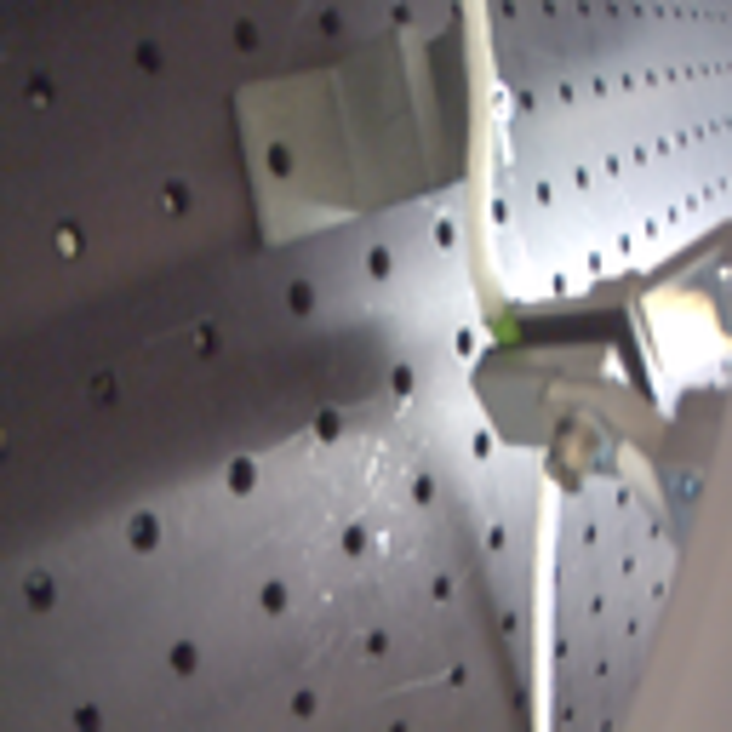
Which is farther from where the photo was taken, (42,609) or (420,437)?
(420,437)

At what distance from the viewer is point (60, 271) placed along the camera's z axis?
112 mm

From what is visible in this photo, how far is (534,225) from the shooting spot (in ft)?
0.641

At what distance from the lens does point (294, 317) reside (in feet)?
0.472

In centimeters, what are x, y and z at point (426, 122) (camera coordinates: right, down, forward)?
(1.2, -4.1, 12.8)

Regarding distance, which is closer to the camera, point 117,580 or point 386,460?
point 117,580

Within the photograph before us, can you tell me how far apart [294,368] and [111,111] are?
0.204 ft

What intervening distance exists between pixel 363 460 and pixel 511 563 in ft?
0.222

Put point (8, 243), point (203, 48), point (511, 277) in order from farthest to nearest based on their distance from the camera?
point (511, 277), point (203, 48), point (8, 243)

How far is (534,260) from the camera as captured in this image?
0.196 m

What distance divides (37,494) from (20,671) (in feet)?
0.097

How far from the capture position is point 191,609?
13.0 centimetres

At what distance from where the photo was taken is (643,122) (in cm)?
23.9

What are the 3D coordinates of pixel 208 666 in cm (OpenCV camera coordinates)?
(-3.9, 5.3, 13.2)

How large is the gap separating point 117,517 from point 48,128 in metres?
0.064

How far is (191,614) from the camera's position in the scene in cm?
13.0

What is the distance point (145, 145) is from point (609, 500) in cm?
19.3

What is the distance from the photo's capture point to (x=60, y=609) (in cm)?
11.3

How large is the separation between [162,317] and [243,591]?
2.05 inches

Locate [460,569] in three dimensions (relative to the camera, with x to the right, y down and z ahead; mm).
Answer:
(27, 45, 178)

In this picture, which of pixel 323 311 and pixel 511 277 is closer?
pixel 323 311

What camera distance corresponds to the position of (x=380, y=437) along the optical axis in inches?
6.28

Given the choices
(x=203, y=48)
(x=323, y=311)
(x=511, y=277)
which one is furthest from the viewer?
(x=511, y=277)
